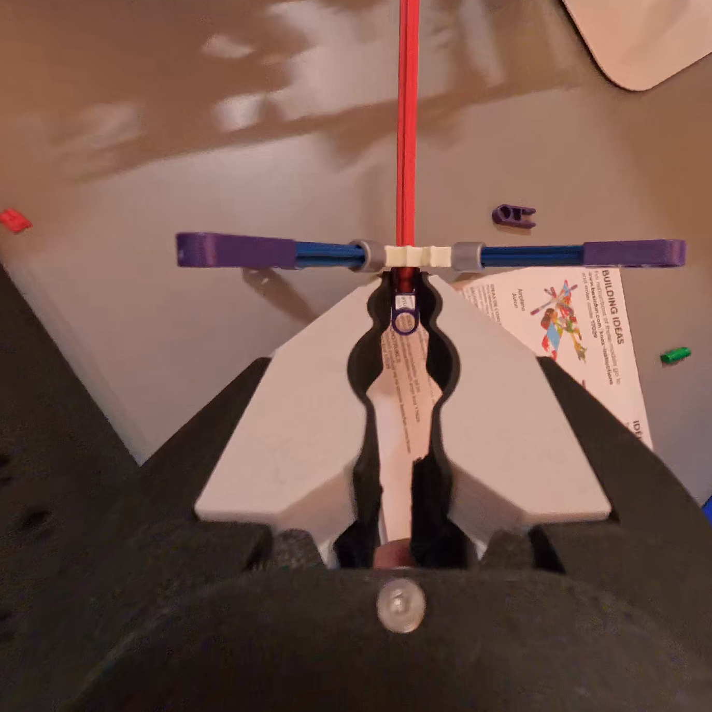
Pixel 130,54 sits 7.1 inches from the camera.
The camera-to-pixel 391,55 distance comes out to 7.9 inches.
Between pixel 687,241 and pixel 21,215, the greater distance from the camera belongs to pixel 687,241.
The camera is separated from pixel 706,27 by 9.1 inches.
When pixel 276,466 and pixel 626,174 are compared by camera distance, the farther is pixel 626,174.
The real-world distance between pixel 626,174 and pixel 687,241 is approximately 2.3 inches.
